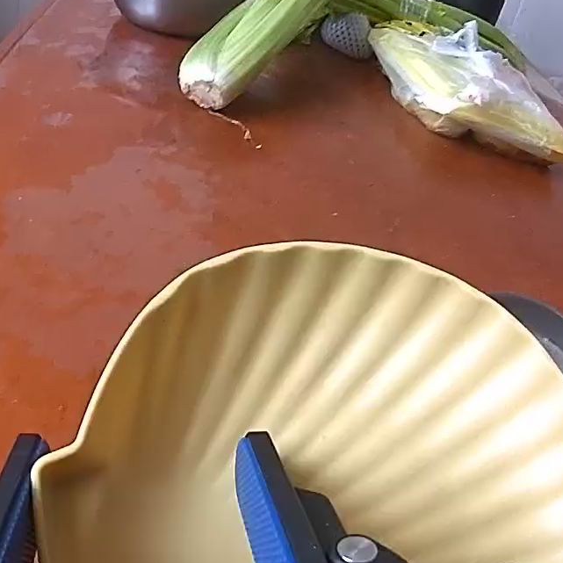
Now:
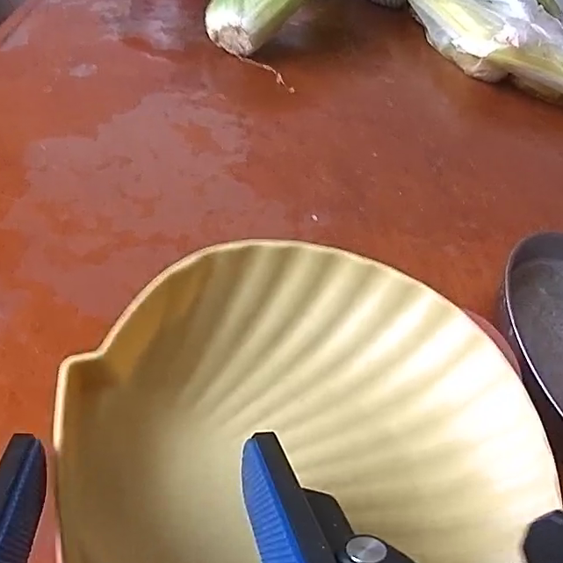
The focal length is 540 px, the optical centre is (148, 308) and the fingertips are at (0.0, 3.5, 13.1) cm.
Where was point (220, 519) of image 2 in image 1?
out of view
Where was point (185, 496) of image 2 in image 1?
[178, 553]
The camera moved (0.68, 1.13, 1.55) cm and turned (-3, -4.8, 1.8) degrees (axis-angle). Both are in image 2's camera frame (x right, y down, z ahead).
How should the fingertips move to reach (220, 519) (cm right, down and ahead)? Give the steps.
Same point in image 1: out of view, so can't triangulate
Depth ≈ 13.6 cm
Right of the camera ≈ 1.9 cm
Down from the camera ≈ 5.7 cm
Offset = (right, down, depth) − fingertips = (1.9, 5.7, 13.6) − (0.0, 3.5, 13.1) = (1.9, 2.2, 0.5) cm
Between the fingers? no
